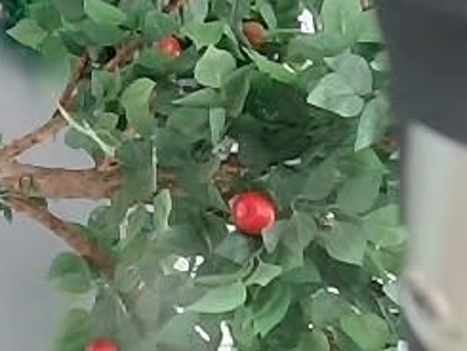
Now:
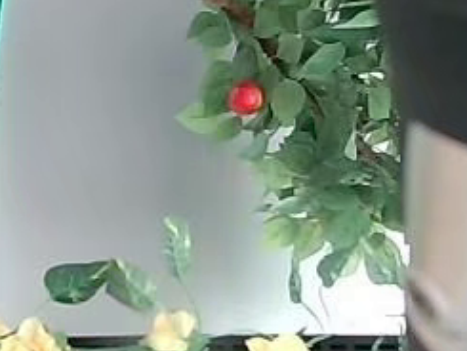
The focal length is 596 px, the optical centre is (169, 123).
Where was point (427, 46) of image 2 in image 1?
on the gripper
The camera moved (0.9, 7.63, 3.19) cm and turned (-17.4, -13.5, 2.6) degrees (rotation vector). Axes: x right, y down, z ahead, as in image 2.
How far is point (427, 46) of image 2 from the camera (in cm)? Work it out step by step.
Match in image 1: it moves with the camera, so can't triangulate
Estimated depth ≈ 6.0 cm
